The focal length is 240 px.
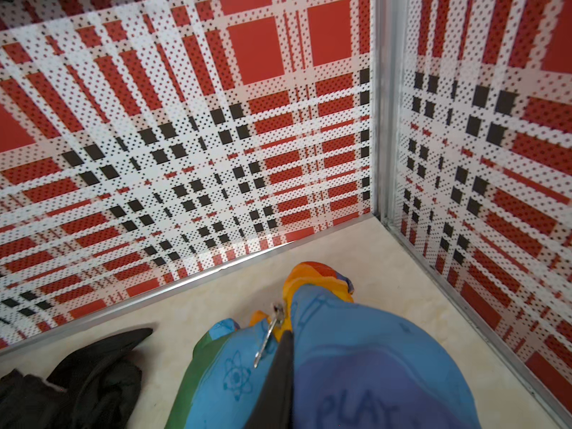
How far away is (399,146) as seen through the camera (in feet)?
1.479

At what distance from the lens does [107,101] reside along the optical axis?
0.351 meters

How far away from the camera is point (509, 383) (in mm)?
273

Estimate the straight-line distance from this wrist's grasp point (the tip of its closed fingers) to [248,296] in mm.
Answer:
381

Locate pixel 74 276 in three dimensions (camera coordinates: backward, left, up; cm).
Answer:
(-50.5, 41.0, -11.3)

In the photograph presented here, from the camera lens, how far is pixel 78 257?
0.484m

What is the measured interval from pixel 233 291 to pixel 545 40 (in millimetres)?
517

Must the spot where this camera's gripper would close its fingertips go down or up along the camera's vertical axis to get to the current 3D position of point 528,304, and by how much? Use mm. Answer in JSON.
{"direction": "down", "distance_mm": 59}

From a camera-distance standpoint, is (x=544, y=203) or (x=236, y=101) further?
(x=236, y=101)

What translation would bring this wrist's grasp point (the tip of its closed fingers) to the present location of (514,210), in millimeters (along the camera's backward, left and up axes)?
(-171, -266, 53)

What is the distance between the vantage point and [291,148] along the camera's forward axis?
17.85 inches

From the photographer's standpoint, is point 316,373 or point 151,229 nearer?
point 316,373

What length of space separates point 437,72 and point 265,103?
10.07 inches

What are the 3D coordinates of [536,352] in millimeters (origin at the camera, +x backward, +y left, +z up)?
(-295, -332, -171)

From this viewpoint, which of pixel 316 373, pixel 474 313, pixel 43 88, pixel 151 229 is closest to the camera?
pixel 316 373

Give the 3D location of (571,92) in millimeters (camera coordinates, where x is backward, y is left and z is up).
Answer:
(-187, -247, 99)

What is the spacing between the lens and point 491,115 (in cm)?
26.0

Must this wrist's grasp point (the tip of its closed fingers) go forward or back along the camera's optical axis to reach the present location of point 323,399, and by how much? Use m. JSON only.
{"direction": "back", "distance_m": 0.035}

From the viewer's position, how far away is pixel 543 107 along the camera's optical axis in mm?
209

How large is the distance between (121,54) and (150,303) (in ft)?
1.379

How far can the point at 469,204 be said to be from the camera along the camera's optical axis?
328mm

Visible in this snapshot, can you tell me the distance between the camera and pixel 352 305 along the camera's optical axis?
8.7cm

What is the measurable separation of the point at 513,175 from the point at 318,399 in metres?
0.330

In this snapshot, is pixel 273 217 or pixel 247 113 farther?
pixel 273 217

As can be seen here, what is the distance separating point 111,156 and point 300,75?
319mm

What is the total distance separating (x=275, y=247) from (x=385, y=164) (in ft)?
0.971

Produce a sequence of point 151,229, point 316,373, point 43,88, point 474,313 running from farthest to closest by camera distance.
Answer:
point 151,229, point 474,313, point 43,88, point 316,373
